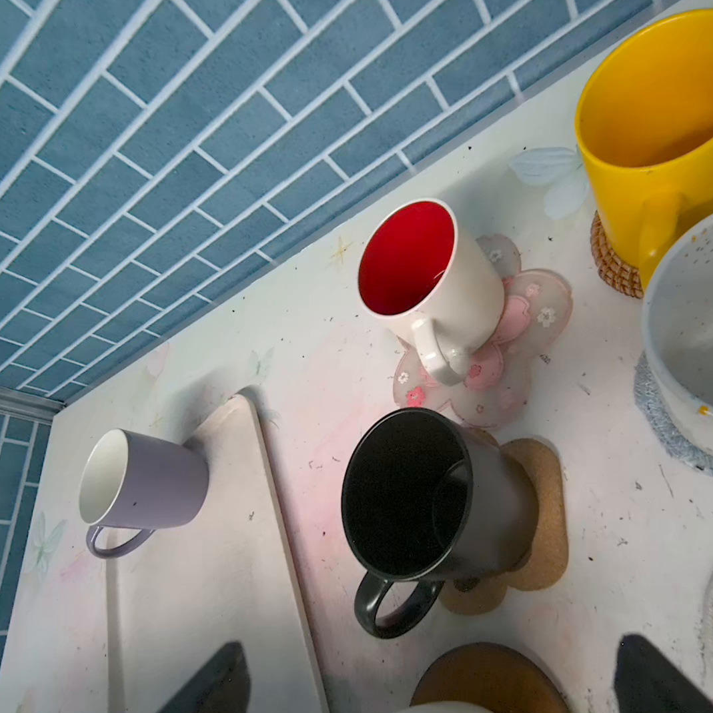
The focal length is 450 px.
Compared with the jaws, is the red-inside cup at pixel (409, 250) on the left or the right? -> Left
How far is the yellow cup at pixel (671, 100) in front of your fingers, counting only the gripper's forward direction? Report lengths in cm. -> 23.0 cm
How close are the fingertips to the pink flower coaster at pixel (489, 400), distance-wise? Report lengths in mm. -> 250 mm
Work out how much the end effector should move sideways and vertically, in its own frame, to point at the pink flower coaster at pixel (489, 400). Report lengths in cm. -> Right by 4.8 cm / down by 6.2 cm
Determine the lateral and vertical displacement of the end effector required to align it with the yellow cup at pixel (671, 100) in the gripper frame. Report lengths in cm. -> Right by 13.6 cm / up by 11.6 cm
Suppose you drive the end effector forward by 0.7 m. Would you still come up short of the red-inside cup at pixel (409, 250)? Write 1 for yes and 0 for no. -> 0
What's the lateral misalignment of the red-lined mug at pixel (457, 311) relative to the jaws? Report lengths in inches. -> Right by 0.9 in
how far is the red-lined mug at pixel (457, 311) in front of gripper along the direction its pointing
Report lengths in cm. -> 23.6 cm
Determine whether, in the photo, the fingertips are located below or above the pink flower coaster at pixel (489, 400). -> Below
